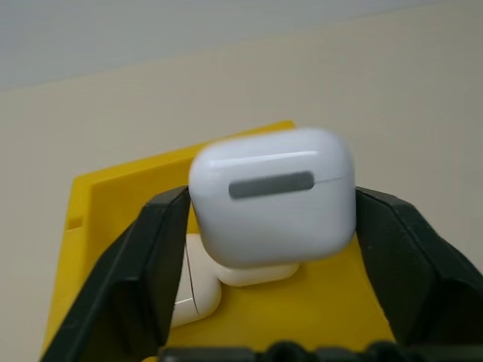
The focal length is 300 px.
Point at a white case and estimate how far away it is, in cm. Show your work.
Pixel: (273, 197)
Edges: (198, 222), (354, 183)
Size in pixels = √((354 - 198)² + (222 - 183)²) = 161 px
Real size ≈ 4.7 cm
Distance = focal length · real size / size in pixels = 300 · 4.7 / 161 = 8.8 cm
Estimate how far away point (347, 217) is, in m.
0.087
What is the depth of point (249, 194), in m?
0.086
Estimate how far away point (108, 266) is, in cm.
6.3
